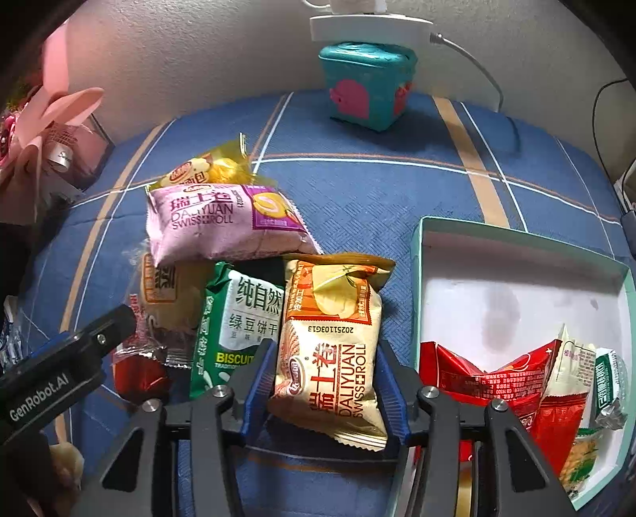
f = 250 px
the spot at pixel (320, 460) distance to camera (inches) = 4.4
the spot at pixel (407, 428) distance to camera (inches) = 2.5
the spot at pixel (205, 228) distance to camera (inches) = 4.3
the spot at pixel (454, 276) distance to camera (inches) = 5.6
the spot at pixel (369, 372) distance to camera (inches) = 3.9
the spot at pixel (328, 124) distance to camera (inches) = 8.5
